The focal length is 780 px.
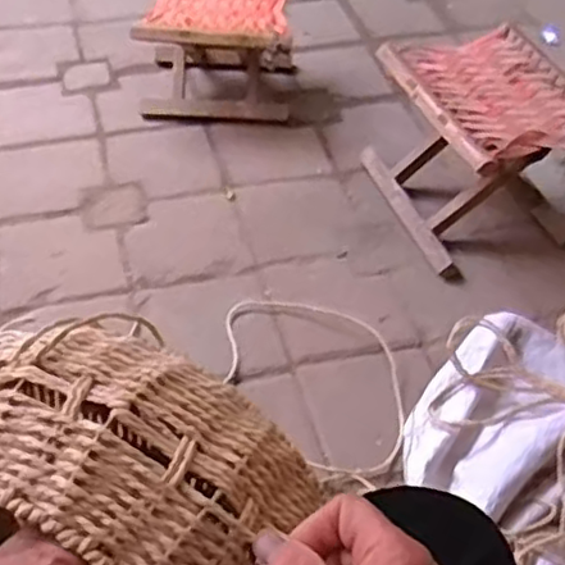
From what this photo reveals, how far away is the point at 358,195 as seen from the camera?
142.4 cm

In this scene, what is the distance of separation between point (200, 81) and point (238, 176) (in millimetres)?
269

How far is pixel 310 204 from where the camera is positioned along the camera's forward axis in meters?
1.40

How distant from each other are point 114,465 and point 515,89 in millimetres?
1078

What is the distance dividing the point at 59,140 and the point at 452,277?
778mm

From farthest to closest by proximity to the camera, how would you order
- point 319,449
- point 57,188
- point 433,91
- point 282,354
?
1. point 57,188
2. point 433,91
3. point 282,354
4. point 319,449

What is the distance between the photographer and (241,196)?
139.7 centimetres

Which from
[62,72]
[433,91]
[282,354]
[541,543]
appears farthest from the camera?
[62,72]

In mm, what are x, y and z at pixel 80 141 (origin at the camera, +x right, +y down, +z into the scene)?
(-385, -267, 1486)

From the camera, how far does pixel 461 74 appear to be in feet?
4.19

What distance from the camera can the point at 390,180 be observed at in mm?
1420

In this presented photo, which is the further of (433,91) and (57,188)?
(57,188)

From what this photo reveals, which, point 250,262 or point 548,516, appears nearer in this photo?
point 548,516

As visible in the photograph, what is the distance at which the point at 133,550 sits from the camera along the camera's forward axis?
1.156 ft

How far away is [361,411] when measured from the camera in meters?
1.08

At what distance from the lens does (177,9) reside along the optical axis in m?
1.48

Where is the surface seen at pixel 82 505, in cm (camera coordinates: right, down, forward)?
(-9.3, 10.3, 35.4)

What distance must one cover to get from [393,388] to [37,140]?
0.84m

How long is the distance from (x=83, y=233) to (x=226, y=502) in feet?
3.23

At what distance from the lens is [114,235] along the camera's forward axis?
130.1cm

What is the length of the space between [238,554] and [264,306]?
0.84 meters

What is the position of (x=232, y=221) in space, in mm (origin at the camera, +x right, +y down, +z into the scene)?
(-86, -105, 1346)
